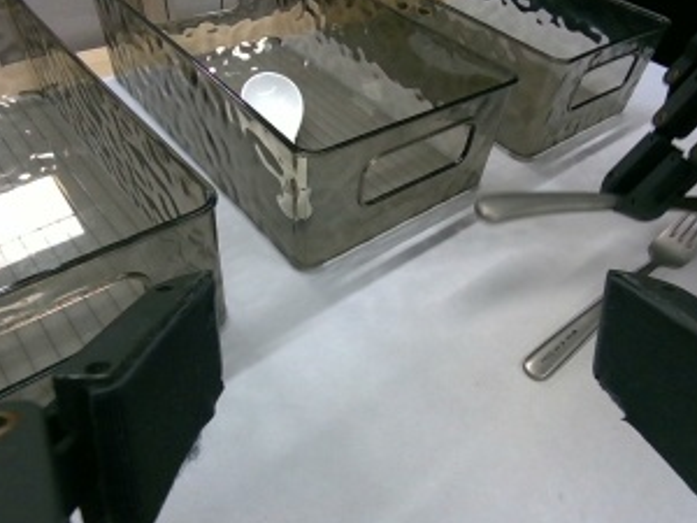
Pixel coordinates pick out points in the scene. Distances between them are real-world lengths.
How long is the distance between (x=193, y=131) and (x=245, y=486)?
20.7cm

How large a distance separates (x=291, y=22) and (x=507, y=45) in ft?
0.654

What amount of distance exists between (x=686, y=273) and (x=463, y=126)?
0.534 ft

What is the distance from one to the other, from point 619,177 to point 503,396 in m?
0.136

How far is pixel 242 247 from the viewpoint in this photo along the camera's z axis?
0.281 metres

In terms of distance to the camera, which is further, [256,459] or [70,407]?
[256,459]

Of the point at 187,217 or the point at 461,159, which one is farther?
the point at 461,159

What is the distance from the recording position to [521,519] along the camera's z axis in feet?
0.627

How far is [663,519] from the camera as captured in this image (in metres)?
0.194

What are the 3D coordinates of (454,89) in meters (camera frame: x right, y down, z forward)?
(0.069, -0.112, 0.325)

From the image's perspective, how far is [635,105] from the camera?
44.1 centimetres

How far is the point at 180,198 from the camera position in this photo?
0.731ft

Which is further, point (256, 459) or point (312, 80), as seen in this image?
point (312, 80)

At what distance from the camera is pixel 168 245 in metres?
0.185

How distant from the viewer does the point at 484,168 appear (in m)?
0.355

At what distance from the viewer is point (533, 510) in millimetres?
194

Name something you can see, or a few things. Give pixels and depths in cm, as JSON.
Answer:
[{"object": "silver steel fork", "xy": [575, 335], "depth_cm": 25.4}, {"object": "silver steel table knife", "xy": [551, 205], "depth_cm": 26.3}]

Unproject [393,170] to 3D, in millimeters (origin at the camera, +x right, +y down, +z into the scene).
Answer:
(31, -61, 338)
